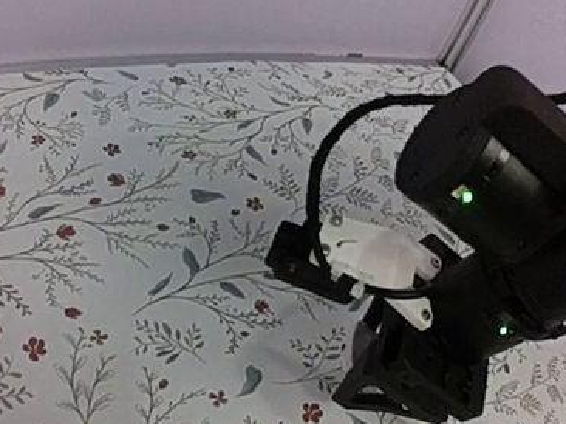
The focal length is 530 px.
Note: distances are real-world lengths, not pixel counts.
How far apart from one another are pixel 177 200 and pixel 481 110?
31.2 cm

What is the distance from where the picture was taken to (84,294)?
36.2 cm

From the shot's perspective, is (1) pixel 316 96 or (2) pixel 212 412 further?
(1) pixel 316 96

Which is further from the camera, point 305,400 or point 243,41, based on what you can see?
point 243,41

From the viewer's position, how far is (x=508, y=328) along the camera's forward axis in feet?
0.810

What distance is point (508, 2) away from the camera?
80.0 centimetres

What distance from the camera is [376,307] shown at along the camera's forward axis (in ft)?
1.117

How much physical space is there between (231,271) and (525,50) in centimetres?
66.2

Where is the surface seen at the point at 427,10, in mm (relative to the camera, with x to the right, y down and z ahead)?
(240, -330, 804)

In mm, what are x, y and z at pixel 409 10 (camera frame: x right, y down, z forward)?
(203, -320, 784)

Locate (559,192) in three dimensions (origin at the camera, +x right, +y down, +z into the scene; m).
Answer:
(0.116, -0.008, 0.201)

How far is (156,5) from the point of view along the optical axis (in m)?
0.576

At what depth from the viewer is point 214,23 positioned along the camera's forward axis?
635 millimetres

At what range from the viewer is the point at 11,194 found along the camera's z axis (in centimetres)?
39.8

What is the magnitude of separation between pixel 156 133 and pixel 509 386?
0.411 m

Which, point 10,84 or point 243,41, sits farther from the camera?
point 243,41

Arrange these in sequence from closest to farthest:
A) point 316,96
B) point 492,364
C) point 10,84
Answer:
point 492,364 < point 10,84 < point 316,96

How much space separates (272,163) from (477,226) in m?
0.335

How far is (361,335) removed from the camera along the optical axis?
0.346 meters

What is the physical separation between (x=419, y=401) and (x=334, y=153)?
34.7 centimetres

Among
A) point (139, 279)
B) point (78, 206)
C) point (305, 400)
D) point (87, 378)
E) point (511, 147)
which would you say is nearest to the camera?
point (511, 147)

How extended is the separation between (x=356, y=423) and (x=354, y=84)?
0.473 metres

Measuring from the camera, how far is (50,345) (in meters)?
0.327
